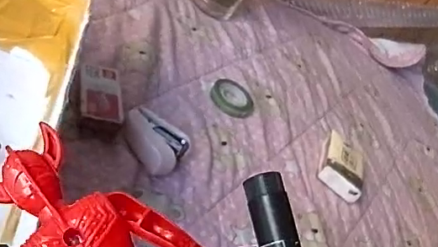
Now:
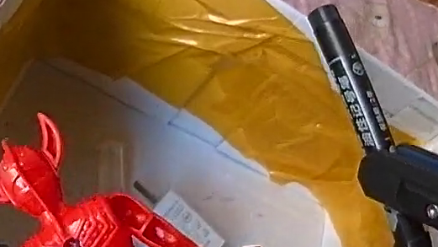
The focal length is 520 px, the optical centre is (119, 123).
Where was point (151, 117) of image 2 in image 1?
out of view
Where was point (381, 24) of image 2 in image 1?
out of view
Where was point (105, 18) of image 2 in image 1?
out of view
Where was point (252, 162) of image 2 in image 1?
out of view
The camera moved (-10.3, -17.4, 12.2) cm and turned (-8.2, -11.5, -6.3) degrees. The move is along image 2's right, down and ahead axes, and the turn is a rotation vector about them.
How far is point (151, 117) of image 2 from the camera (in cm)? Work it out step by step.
In image 1: out of view, so can't triangulate
Depth by eye ≈ 30.5 cm
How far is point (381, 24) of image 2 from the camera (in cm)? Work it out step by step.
In image 1: out of view, so can't triangulate
Depth by eye ≈ 47.8 cm
